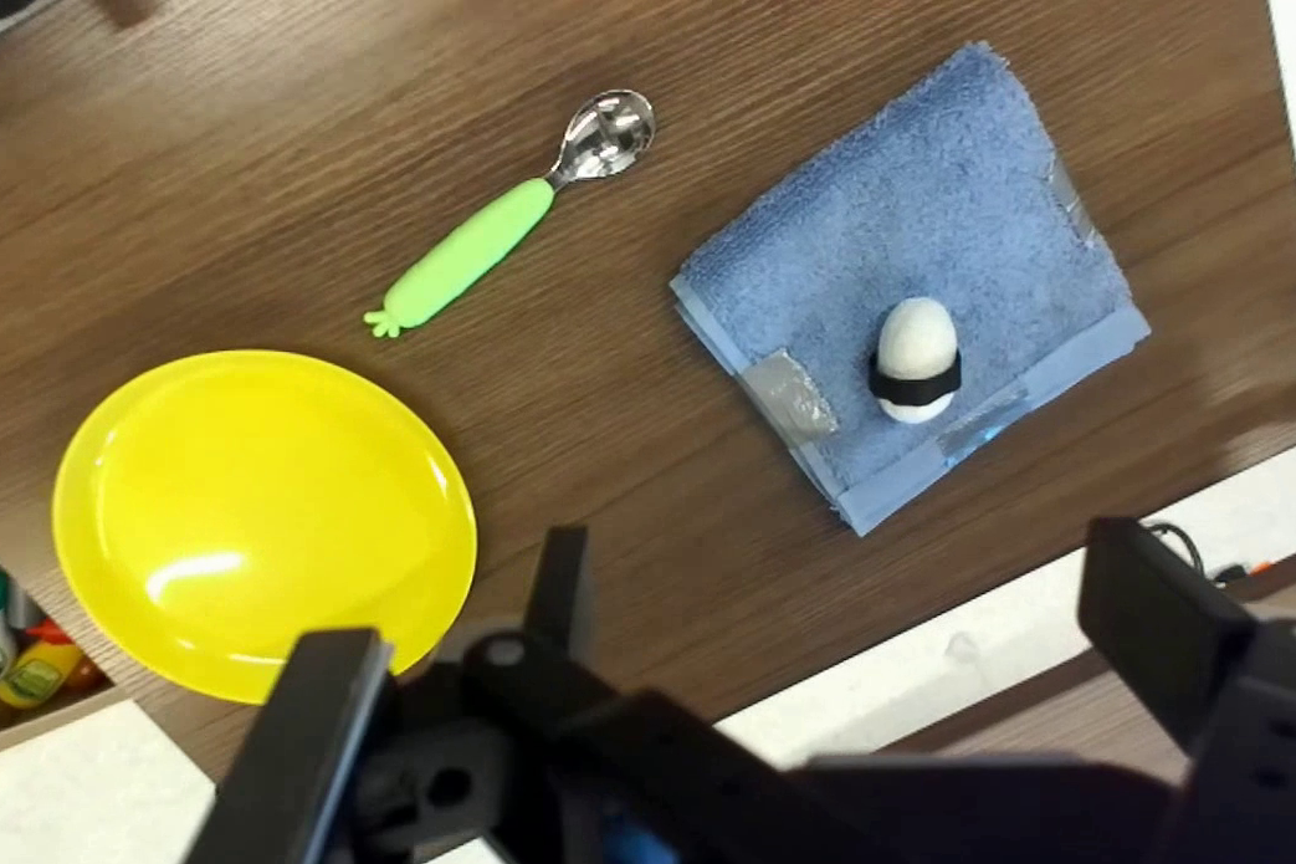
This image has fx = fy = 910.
spatial distance the yellow plate at <260, 521> to the green-handled spoon at <465, 254> - 168 mm
width across the folded blue towel at <954, 187> - 173 mm
the yellow plate at <260, 521> depth value - 436 mm
